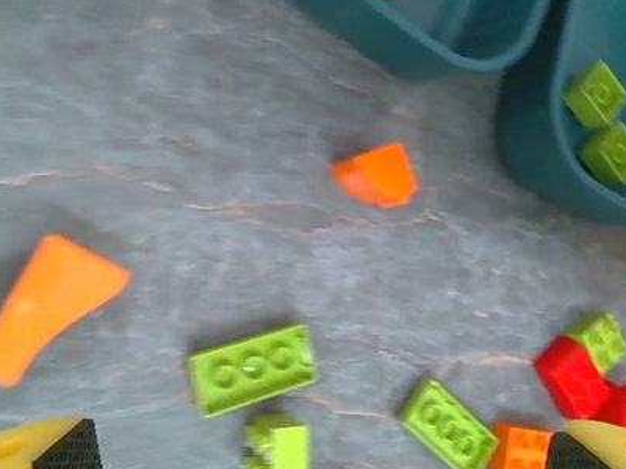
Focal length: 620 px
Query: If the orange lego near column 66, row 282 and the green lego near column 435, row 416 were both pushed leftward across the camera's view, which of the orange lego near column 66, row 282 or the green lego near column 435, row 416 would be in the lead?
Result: the orange lego
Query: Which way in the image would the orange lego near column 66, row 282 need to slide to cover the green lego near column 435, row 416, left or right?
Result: right
